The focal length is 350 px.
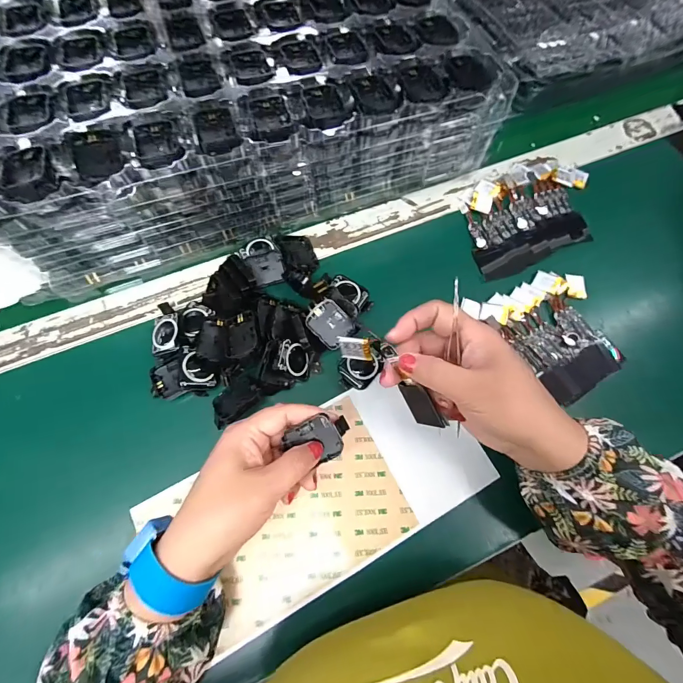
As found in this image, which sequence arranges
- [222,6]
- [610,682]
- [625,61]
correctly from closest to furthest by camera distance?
[610,682] < [222,6] < [625,61]

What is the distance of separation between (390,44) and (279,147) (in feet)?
0.515

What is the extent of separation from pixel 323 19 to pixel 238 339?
1.057 feet

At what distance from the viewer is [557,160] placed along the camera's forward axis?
0.420m

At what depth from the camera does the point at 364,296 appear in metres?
0.343

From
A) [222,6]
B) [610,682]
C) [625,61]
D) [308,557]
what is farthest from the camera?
[625,61]

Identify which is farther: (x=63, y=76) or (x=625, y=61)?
(x=625, y=61)

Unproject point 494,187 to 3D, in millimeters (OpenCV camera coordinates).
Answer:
(171, -173, 390)

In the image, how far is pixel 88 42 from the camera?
0.303 meters

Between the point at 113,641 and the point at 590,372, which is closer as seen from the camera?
the point at 113,641

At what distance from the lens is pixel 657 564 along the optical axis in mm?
242

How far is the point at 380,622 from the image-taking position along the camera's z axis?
0.223 meters

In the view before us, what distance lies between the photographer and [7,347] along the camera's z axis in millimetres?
317

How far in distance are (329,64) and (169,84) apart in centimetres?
14.2

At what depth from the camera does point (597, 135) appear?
433 millimetres

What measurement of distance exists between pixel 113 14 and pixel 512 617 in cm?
59.1

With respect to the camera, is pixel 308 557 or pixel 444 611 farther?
pixel 308 557

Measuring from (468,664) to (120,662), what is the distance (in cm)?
18.5

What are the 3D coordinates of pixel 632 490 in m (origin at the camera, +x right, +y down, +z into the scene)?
(0.173, 0.088, 0.219)

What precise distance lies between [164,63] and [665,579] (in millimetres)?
549

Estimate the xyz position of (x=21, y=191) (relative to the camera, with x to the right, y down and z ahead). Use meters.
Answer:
(-0.237, -0.111, 0.248)

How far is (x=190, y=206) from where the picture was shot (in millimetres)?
307

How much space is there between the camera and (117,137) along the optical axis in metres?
0.268
